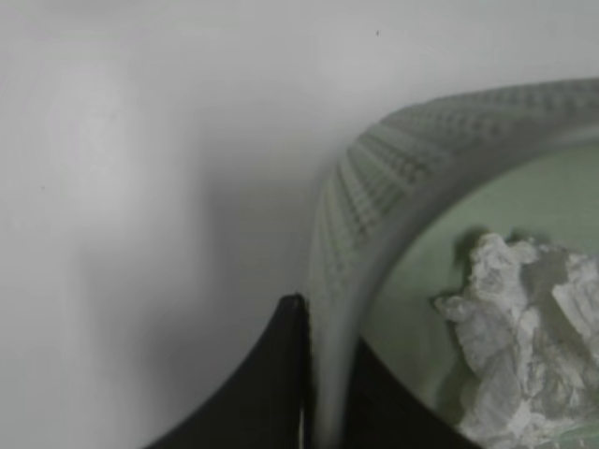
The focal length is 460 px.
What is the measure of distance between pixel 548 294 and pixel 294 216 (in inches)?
3.73

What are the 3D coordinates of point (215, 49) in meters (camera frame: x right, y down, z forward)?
(-0.030, -0.057, 0.164)

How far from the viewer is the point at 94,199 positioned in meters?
0.161

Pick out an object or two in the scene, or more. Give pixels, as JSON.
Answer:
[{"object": "basket wall", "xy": [374, 186]}]

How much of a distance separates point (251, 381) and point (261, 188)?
10.4cm

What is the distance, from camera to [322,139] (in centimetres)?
17.9

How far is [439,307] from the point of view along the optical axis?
16.8 centimetres

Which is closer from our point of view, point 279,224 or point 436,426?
point 436,426

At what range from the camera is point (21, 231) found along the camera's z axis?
0.157m

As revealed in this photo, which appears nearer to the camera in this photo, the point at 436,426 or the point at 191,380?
the point at 436,426

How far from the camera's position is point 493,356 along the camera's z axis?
0.165 meters

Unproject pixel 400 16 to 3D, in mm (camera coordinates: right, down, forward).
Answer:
(39, -74, 179)

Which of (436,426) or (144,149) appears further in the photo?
(144,149)

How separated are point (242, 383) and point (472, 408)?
12.1cm

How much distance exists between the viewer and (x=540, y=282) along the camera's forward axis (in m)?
0.163

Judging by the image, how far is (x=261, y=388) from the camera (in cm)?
7.7

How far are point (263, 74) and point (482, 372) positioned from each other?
5.27 inches

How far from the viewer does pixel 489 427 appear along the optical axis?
0.542 ft
